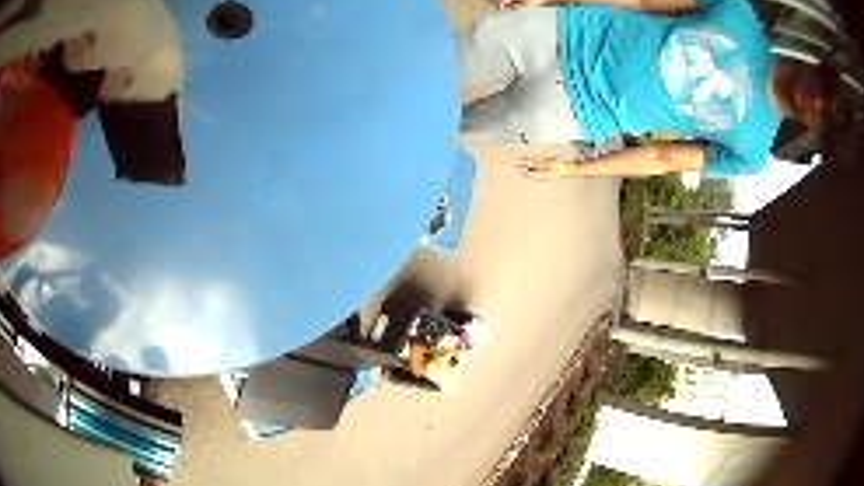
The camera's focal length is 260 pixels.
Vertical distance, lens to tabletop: 410 mm
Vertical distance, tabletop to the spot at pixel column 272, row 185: 0 mm
